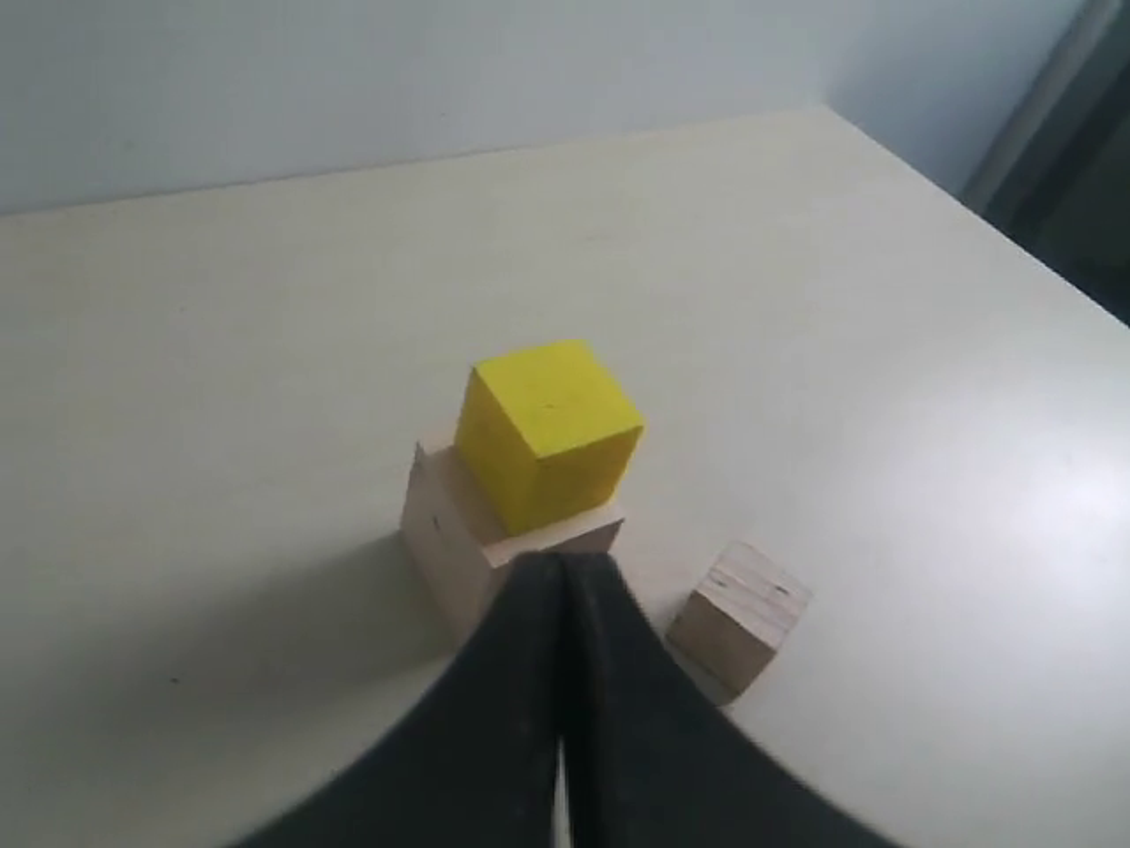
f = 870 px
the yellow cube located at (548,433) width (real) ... 7.9 centimeters
